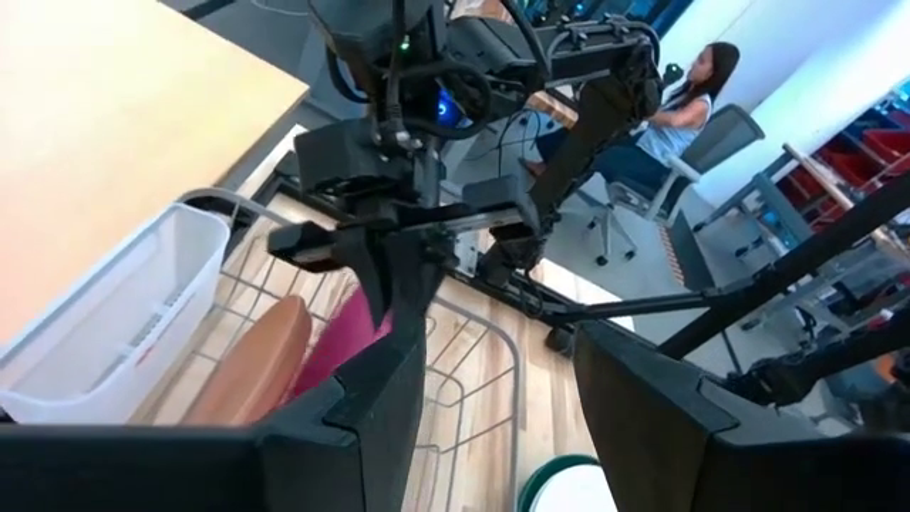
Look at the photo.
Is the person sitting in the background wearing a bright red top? No, the seated person's top is a pale, light colour rather than bright red.
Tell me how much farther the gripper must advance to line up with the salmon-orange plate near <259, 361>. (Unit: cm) 20.0 cm.
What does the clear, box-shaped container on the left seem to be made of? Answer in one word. Plastic
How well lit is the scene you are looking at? The scene is brightly lit, with the table surface at the upper left looking almost washed out.
